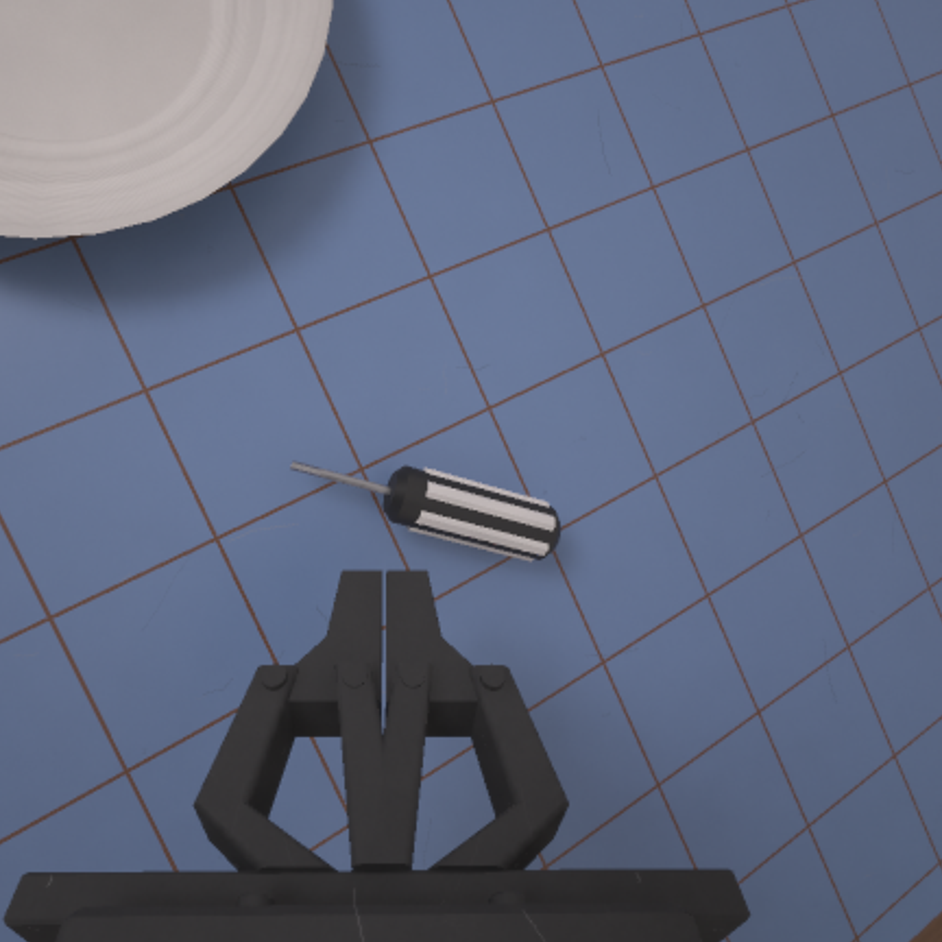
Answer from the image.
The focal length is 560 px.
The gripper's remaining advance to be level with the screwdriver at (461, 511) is 5 centimeters.
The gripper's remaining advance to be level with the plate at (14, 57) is 13 centimeters.
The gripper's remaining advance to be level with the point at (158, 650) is 2 centimeters.
